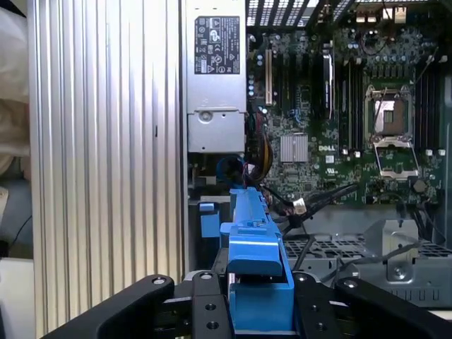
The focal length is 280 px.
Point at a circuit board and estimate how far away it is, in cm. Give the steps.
Pixel: (341, 157)
Endpoints: (344, 29), (348, 203)
Span in pixels = √((348 - 344)² + (203 - 29)²) = 174 px
Real span ≈ 27.6 cm
Distance = focal length · real span / span in pixels = 280 · 27.6 / 174 = 44.4 cm
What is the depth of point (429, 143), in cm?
44.2
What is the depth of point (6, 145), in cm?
62.5
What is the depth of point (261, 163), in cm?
38.6
